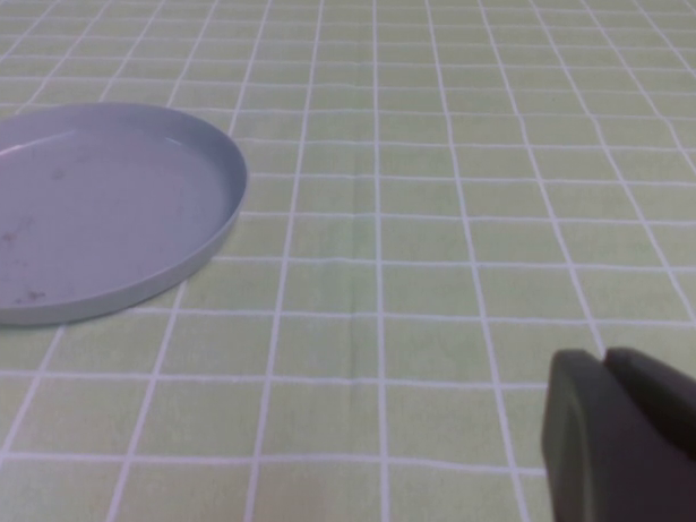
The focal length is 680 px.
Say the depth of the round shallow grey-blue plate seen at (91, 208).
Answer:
42.2 cm.
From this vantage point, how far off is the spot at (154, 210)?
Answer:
42.1 cm.
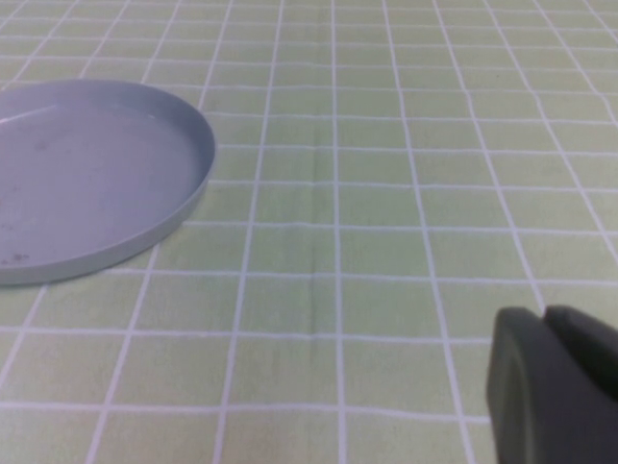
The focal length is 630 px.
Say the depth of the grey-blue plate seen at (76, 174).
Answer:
42.3 cm.
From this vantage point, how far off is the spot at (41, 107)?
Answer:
48.7 cm.
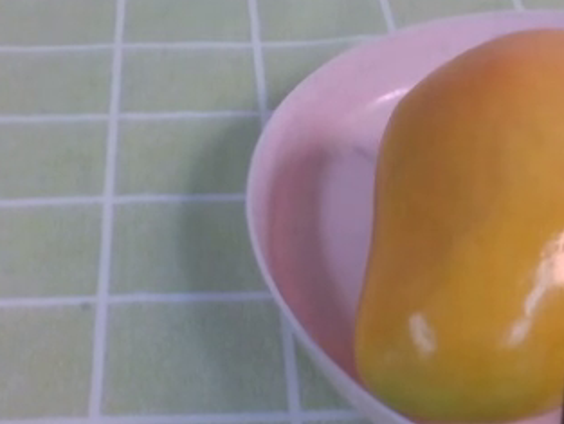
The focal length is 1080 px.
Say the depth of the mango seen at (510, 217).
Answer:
23.6 cm.
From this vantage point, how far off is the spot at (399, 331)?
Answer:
23.1 cm.
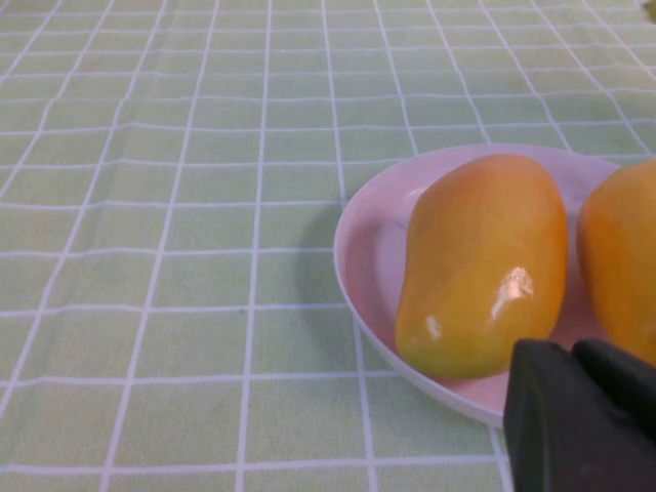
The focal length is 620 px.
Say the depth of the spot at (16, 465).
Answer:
23.5 cm.
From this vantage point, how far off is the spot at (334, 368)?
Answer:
26.8 cm.
